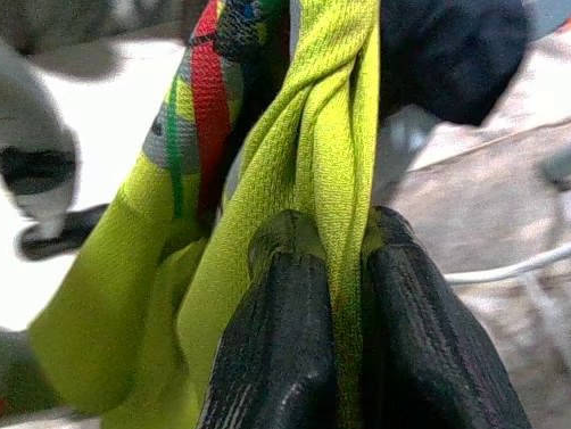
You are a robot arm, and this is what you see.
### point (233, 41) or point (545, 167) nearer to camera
point (233, 41)

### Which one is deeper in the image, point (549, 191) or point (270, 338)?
point (549, 191)

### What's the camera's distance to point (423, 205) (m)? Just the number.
1.058

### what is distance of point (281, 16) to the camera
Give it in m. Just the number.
0.115

